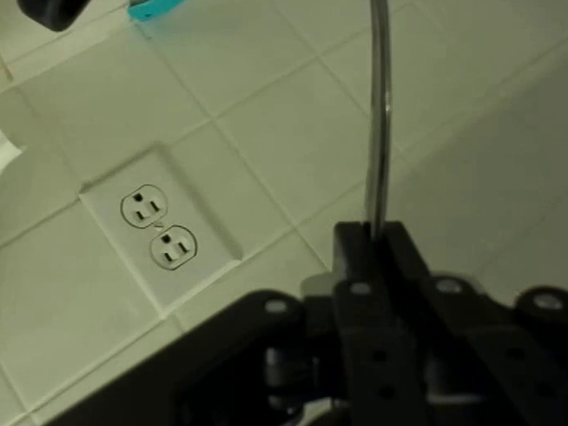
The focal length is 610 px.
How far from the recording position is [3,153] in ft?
0.846

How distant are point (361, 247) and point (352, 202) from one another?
0.327 metres

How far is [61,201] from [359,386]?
0.395 metres

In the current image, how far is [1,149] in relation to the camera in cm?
25.8

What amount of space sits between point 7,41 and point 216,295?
0.239 m

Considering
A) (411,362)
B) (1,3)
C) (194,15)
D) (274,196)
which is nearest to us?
(411,362)

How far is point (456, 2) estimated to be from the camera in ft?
1.828

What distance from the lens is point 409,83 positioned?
1.711ft

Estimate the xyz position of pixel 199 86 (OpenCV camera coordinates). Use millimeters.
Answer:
(-70, -104, 491)

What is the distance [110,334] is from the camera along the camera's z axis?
417 mm

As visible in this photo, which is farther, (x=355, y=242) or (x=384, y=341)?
(x=355, y=242)

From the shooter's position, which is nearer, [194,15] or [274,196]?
[274,196]

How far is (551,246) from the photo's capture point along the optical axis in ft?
1.614

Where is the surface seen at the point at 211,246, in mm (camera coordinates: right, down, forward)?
(-54, 25, 448)

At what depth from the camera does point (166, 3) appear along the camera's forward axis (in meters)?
0.483

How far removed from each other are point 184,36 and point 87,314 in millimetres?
241

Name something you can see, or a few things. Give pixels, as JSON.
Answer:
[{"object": "fork", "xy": [381, 76]}]

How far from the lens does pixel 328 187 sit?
1.571 feet
